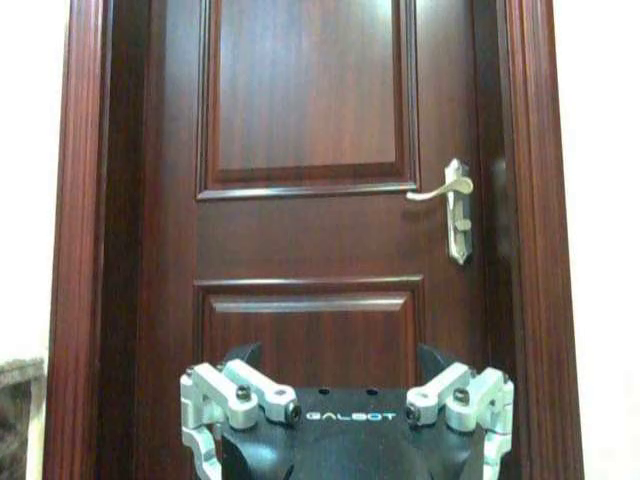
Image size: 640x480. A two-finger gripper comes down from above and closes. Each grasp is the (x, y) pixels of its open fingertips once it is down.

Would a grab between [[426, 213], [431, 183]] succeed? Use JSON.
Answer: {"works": true}

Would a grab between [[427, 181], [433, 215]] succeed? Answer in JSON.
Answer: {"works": true}

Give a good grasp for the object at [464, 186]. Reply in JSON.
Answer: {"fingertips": [[434, 183], [437, 206]]}

